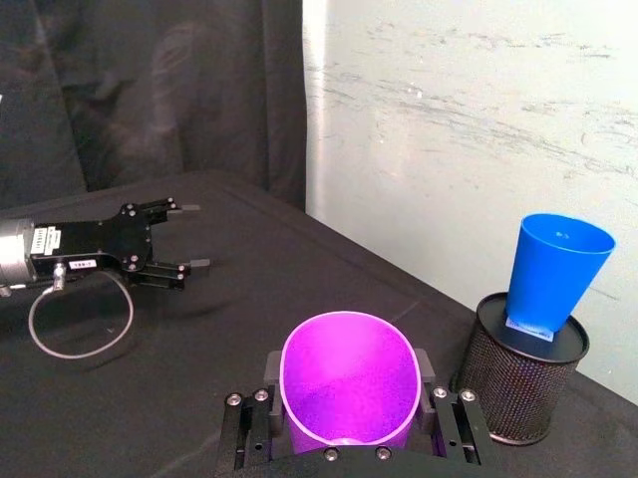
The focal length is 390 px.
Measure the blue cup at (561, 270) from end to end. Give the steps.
Physical span ≈ 9.3 cm
Endpoints: (550, 330), (571, 218)
Span in the image = √((571 - 550)² + (330 - 218)²) = 114 px
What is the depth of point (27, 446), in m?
0.313
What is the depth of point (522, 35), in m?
0.594
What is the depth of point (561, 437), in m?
0.337
